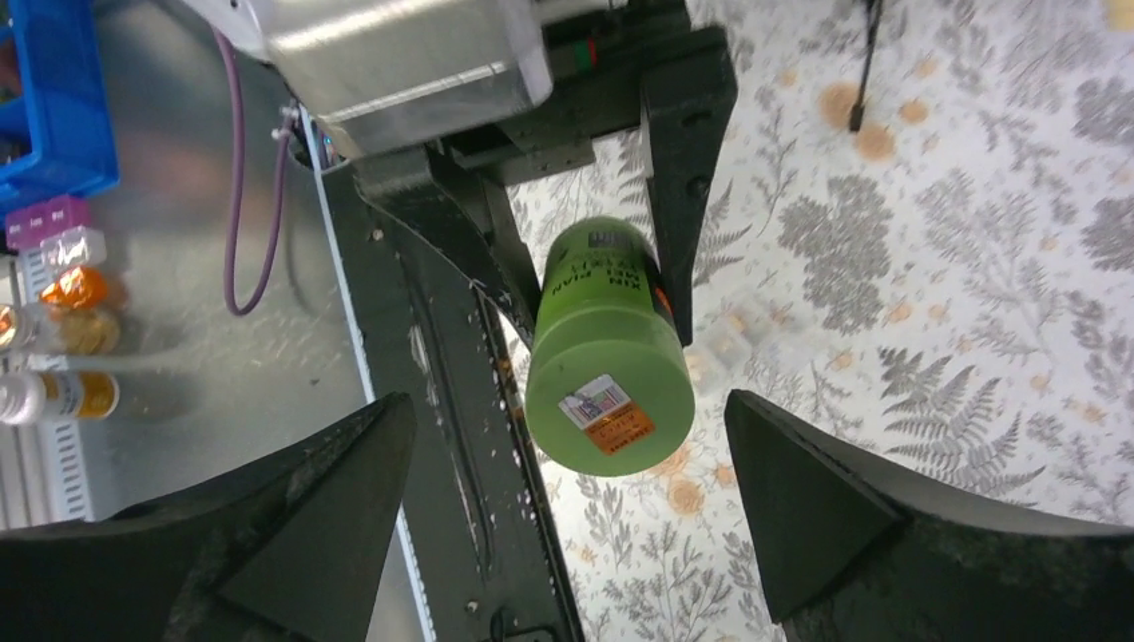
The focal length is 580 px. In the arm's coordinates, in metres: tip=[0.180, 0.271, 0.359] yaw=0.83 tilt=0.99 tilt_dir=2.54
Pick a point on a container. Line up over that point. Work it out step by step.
Container: pixel (607, 397)
Going straight down, the gripper lands at: (581, 397)
Offset right in the picture ≈ 0.007 m
Offset up in the picture ≈ 0.000 m
Picture right, in the arm's axes = (cos(yaw), sin(yaw)) = (cos(0.83), sin(0.83)) = (0.675, 0.738)
Picture up, in the arm's axes = (-sin(yaw), cos(yaw)) = (-0.738, 0.675)
Move = offset right × picture right + offset up × picture up = 0.007 × (0.675, 0.738) + 0.000 × (-0.738, 0.675) = (0.005, 0.005) m
Target = tip + move = (0.180, 0.271) + (0.005, 0.005) = (0.185, 0.276) m
Distance to move = √(0.005² + 0.005²) = 0.007 m
Lined up before the move (within 0.02 m)? 0.007 < 0.02, so yes
